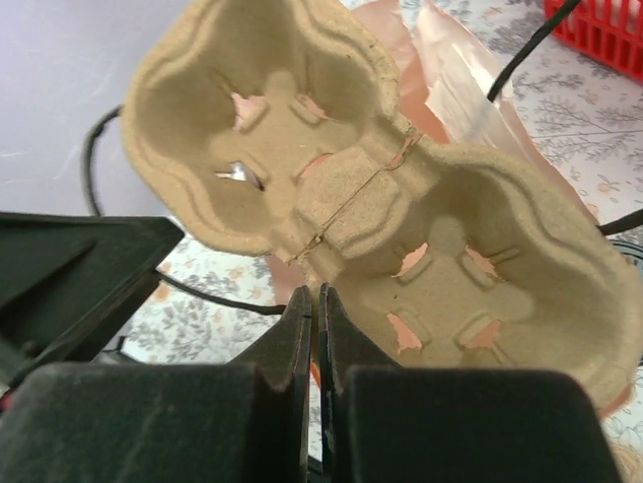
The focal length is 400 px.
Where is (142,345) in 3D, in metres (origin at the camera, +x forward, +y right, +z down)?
(0.593, -0.269, 0.156)

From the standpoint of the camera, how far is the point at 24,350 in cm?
12.6

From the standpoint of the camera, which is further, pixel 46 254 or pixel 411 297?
pixel 411 297

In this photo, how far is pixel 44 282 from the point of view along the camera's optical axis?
0.142 m

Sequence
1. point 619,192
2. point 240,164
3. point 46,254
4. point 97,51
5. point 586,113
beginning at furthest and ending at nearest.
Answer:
1. point 97,51
2. point 586,113
3. point 619,192
4. point 240,164
5. point 46,254

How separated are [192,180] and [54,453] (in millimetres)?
139

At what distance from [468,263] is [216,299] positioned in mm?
429

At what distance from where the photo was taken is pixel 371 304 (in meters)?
0.176

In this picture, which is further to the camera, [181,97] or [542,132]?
[542,132]

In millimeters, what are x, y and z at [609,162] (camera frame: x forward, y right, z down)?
(378, 275, -75)

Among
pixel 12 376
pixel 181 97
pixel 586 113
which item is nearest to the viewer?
pixel 12 376

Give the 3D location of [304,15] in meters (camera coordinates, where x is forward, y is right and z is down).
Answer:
(0.160, -0.007, -0.091)

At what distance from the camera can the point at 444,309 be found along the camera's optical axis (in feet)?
0.576

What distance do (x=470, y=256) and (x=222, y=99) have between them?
13.1 cm

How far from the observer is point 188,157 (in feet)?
0.568

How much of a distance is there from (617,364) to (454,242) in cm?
7.2

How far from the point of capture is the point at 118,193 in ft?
2.009

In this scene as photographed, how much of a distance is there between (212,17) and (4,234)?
0.114m

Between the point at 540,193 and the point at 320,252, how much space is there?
0.256 ft

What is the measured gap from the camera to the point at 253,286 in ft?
1.731

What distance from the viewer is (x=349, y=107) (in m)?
0.177

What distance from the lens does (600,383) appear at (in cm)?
12.7

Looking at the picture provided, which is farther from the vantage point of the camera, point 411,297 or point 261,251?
point 411,297
